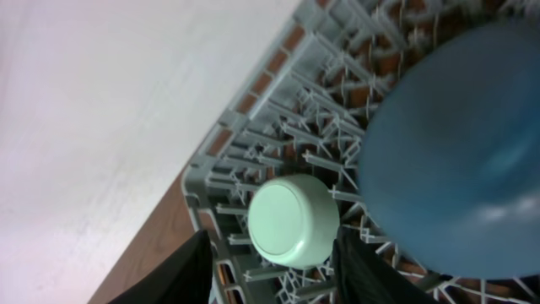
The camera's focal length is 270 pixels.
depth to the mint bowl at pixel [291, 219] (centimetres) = 30.5
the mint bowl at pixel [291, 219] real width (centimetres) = 11.3
